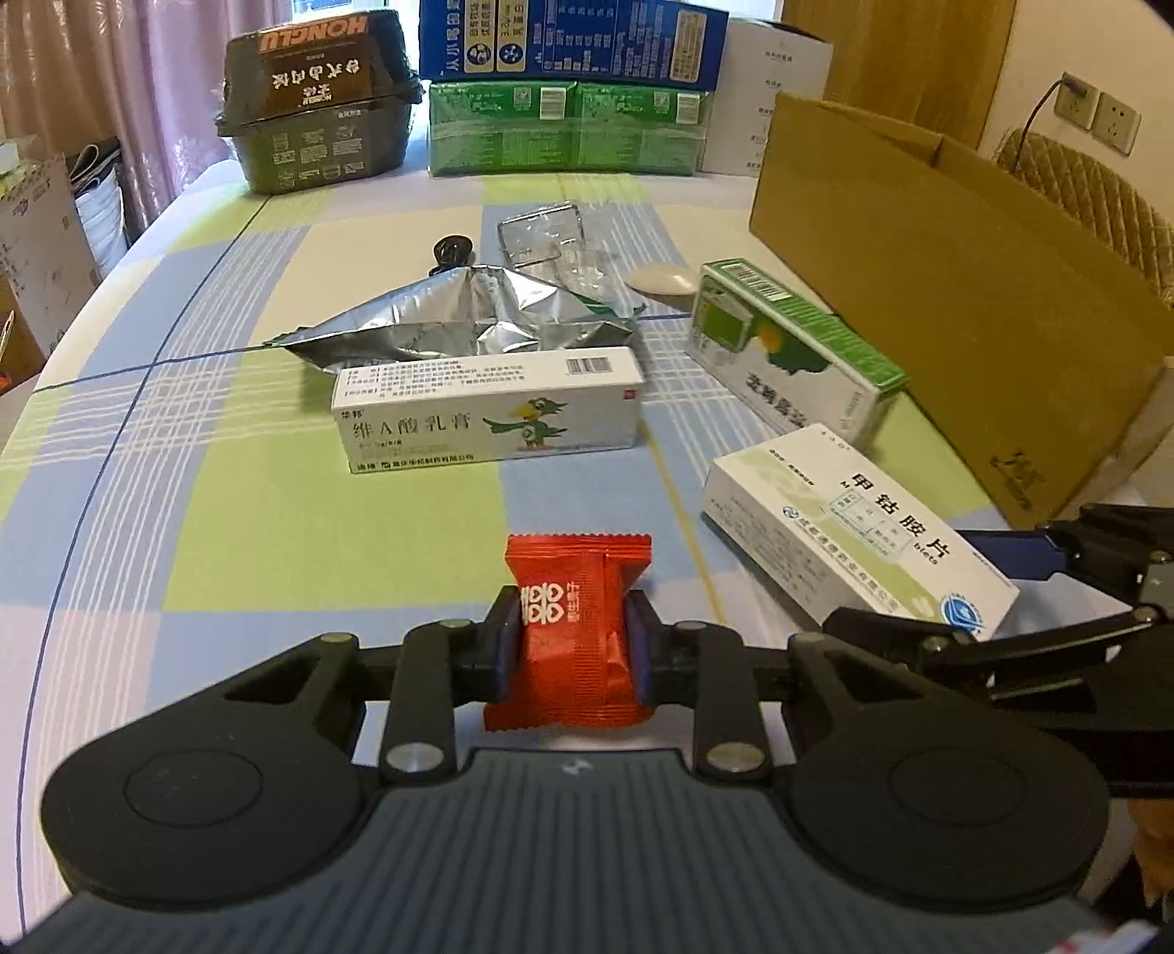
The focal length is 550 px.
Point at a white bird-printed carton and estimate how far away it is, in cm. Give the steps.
Position in the image: (489, 419)
Edge pixels: (336, 422), (640, 390)
Size in pixels = √((640 - 336)² + (422 - 390)²) = 306 px
Real size ≈ 12.3 cm
Distance from the camera = focal length · real size / size in pixels = 550 · 12.3 / 306 = 22.1 cm
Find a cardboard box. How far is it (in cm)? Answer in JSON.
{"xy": [954, 309], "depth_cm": 23.7}
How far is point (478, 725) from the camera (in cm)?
15.5
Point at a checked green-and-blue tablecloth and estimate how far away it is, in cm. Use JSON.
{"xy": [221, 456], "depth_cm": 22.4}
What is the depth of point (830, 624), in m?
0.157
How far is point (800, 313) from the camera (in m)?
0.235
